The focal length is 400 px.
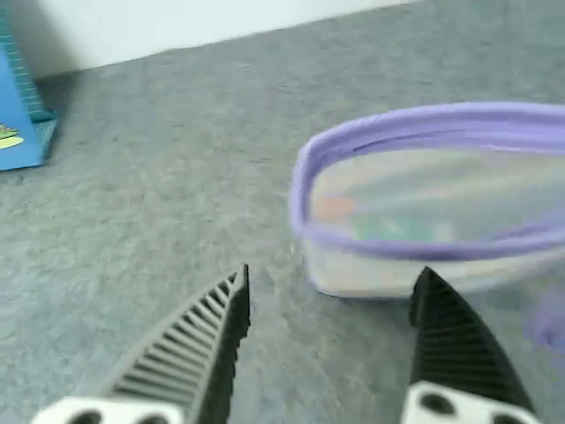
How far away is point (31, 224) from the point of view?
14.67 inches

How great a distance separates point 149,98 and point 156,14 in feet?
0.315

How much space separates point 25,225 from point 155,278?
0.149 metres

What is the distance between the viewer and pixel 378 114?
392 mm

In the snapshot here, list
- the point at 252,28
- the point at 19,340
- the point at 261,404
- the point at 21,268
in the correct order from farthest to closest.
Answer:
the point at 252,28
the point at 21,268
the point at 19,340
the point at 261,404

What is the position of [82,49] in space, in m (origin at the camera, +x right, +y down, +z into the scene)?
(-0.231, -0.190, 0.467)

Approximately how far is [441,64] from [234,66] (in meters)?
0.224

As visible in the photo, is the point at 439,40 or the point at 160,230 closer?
the point at 160,230

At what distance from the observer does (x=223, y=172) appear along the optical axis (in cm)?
37.7

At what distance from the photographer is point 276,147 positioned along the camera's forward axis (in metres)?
0.386

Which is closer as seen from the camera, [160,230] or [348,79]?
[160,230]

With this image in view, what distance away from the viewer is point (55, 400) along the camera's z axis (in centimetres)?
28.6

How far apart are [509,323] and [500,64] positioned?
0.268 metres

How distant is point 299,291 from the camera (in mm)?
308

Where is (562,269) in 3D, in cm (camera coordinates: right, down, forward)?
(20.6, 4.3, 29.2)

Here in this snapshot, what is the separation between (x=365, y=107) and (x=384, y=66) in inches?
2.44

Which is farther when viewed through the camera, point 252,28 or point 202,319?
point 252,28

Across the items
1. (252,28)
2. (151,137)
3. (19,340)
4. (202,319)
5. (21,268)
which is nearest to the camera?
(202,319)

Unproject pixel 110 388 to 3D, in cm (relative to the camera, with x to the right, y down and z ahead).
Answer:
(-3.3, 3.4, 7.8)

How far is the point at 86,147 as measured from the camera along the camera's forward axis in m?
0.416

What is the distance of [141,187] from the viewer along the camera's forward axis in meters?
0.379

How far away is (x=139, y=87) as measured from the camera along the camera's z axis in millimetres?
456

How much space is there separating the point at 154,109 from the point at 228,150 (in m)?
0.108
